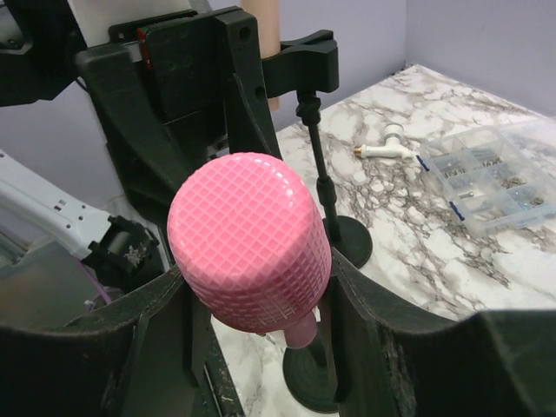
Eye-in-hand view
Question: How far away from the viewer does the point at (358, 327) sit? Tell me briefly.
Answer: I'd say 3 inches.

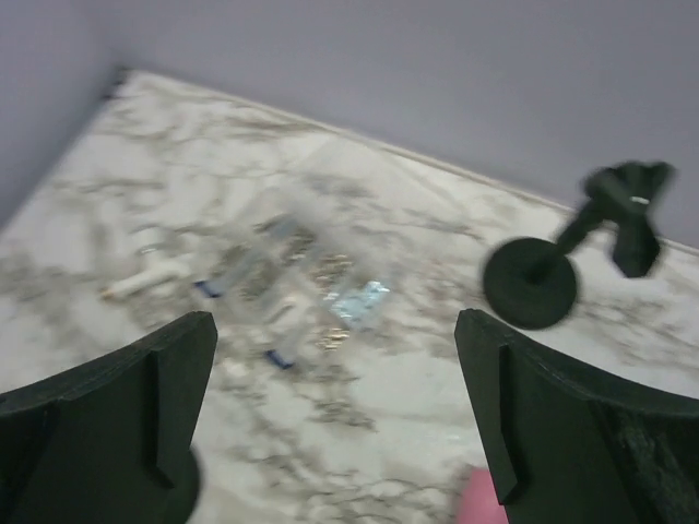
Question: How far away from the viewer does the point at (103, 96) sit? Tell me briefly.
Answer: I'd say 27 inches.

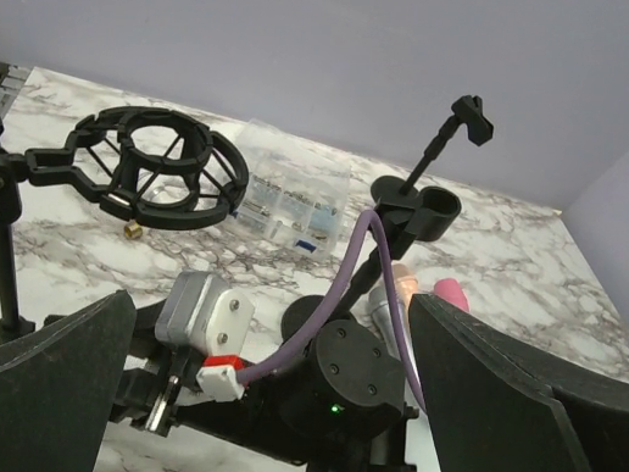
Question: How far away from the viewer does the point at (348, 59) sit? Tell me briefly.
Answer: I'd say 32 inches.

